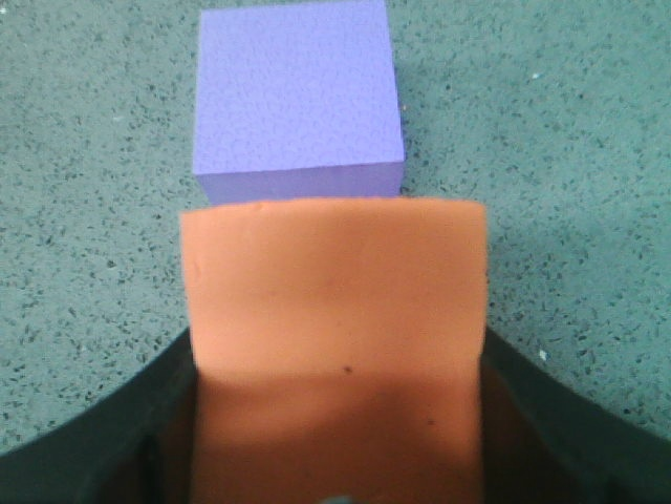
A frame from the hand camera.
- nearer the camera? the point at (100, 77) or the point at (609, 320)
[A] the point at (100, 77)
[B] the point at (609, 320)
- B
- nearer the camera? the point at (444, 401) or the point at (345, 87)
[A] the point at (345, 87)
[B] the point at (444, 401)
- B
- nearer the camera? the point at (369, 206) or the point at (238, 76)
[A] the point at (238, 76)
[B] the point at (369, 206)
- B
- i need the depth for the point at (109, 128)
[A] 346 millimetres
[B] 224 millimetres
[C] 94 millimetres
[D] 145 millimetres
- B
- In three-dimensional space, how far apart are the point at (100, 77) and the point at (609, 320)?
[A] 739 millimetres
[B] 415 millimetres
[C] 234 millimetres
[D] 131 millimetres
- C
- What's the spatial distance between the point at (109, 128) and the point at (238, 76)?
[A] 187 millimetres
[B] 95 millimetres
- B
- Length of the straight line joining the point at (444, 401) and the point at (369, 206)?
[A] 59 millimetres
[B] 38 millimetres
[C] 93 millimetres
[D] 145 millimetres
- B
